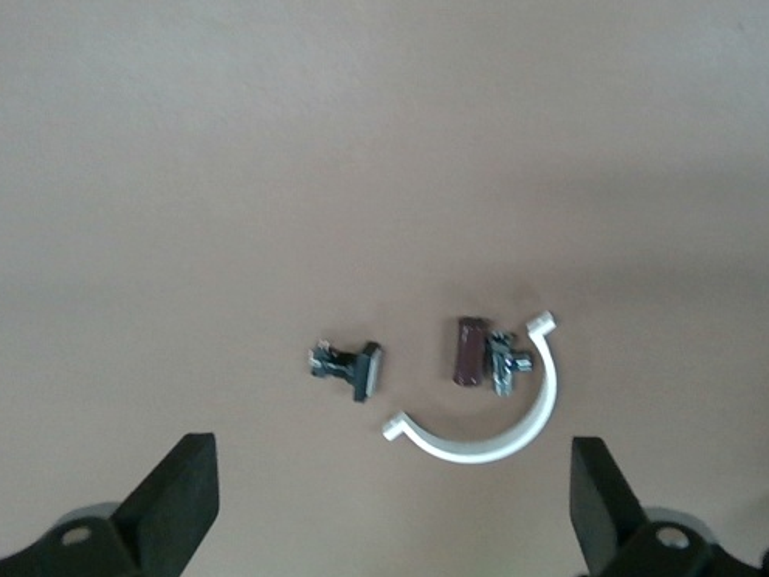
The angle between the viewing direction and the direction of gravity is 17°.
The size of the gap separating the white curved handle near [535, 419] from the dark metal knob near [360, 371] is 38 millimetres.
